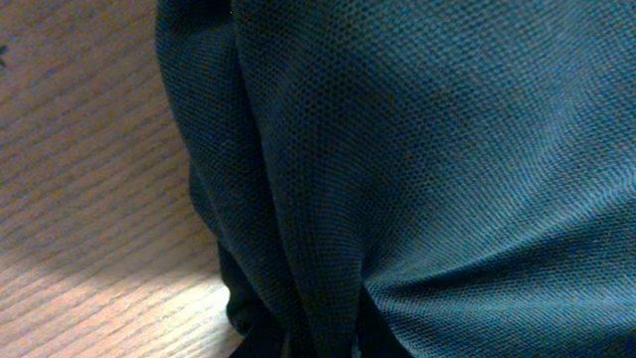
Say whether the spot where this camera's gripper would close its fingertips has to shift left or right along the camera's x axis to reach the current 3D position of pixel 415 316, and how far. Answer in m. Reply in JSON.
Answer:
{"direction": "right", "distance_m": 0.030}

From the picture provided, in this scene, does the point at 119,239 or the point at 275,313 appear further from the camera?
the point at 119,239

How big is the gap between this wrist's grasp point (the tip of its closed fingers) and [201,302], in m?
0.041

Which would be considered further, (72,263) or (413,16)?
(72,263)

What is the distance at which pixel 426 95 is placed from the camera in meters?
0.071

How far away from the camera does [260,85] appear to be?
0.238 feet

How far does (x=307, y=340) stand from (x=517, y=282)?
70 millimetres

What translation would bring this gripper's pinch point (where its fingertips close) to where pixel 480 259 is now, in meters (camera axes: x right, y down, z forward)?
(0.049, -0.010, 0.001)

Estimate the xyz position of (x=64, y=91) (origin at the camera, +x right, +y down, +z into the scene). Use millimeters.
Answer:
(-68, -23, 84)

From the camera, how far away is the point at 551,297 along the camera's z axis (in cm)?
10.5

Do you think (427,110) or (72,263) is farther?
(72,263)

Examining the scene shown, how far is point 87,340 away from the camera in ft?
0.338

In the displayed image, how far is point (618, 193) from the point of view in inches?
3.76

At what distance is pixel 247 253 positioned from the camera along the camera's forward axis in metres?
0.078

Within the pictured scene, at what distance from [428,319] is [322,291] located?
47mm

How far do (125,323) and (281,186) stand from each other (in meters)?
0.078

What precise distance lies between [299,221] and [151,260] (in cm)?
5.7

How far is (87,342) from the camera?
10.3 cm

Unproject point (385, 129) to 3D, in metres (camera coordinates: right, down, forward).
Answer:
(0.015, -0.011, 0.073)

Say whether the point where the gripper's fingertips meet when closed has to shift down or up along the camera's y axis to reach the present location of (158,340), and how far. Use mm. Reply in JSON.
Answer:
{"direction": "down", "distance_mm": 20}

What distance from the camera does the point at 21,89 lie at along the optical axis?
8.2cm

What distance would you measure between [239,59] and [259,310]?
0.185ft

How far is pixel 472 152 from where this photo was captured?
0.257 feet

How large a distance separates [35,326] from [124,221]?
45 mm

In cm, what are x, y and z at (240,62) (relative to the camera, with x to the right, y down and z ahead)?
(-1.8, -2.6, 7.3)
